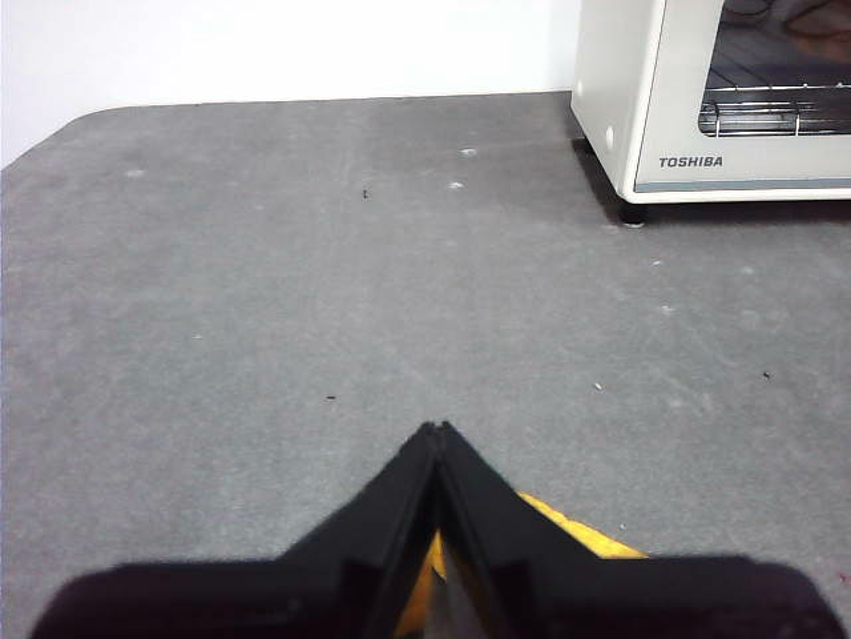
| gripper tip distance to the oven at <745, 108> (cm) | 36.1 |
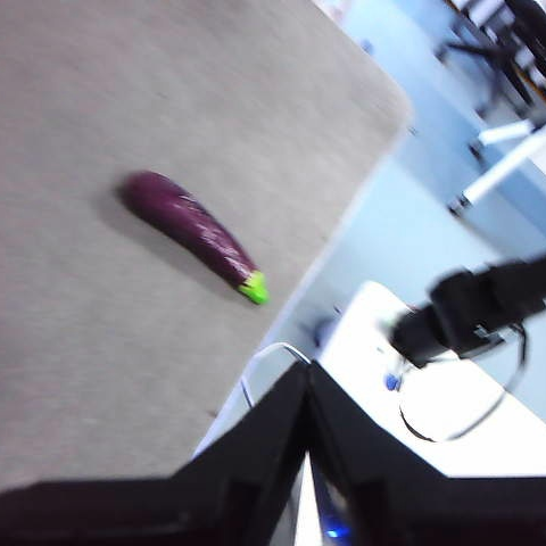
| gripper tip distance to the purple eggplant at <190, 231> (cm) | 38.4 |
